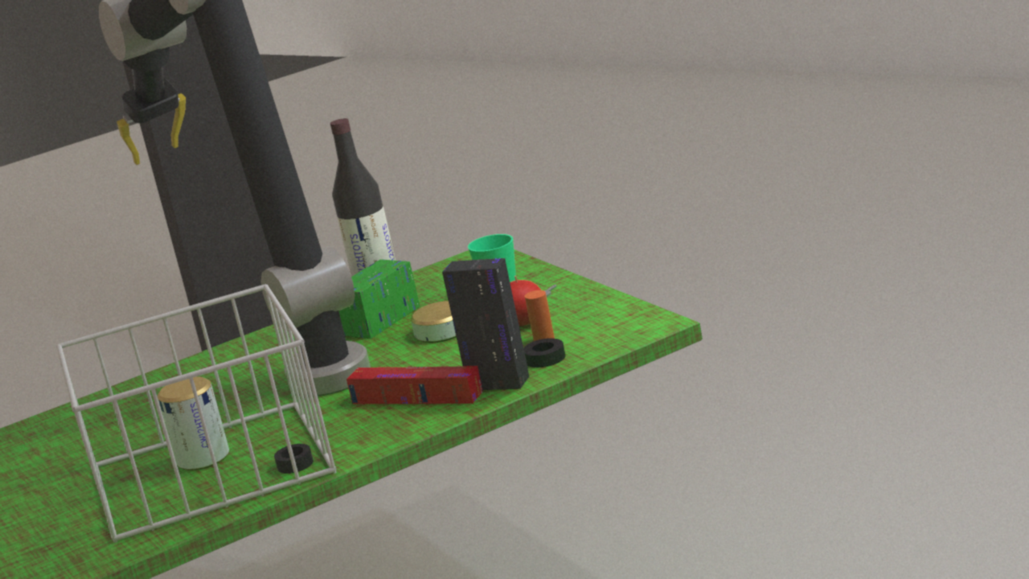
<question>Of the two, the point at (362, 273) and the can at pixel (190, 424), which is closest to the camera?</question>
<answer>The can at pixel (190, 424).</answer>
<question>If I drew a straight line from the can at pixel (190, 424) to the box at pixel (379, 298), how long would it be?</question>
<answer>46 cm.</answer>
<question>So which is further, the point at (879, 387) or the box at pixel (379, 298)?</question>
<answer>The point at (879, 387).</answer>
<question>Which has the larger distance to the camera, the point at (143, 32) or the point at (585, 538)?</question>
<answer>The point at (585, 538).</answer>
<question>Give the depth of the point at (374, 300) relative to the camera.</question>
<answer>282 cm.</answer>
